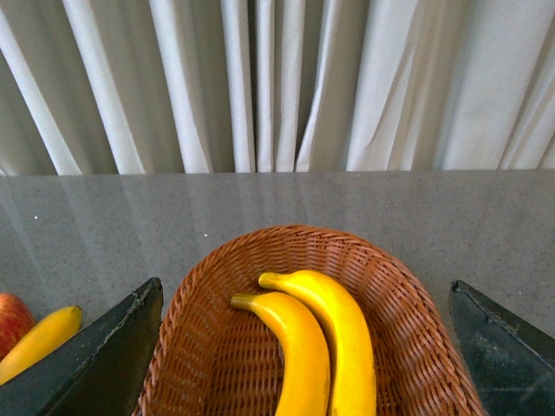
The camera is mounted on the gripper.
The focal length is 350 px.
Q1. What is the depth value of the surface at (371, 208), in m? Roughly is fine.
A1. 0.57 metres

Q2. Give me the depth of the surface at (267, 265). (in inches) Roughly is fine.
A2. 16 inches

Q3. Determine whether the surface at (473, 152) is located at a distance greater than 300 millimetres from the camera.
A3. yes

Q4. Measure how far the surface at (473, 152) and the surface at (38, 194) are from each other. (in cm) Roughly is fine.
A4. 80 centimetres

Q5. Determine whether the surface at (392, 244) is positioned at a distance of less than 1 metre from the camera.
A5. yes

